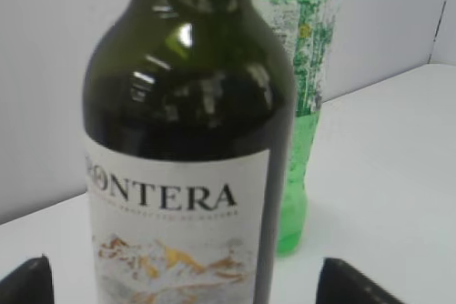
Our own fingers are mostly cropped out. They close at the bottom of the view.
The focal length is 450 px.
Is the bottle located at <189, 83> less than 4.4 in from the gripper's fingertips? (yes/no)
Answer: Yes.
